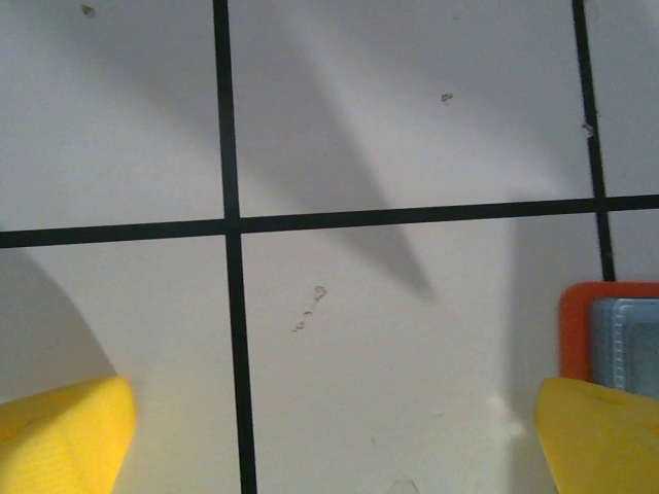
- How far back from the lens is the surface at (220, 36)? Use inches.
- 4.1 inches
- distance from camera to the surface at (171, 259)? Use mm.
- 99 millimetres
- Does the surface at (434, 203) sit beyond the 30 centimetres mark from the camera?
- nope
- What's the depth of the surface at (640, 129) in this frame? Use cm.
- 11.4 centimetres
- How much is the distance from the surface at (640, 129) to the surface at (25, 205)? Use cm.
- 16.4 centimetres
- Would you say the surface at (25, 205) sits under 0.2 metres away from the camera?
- yep
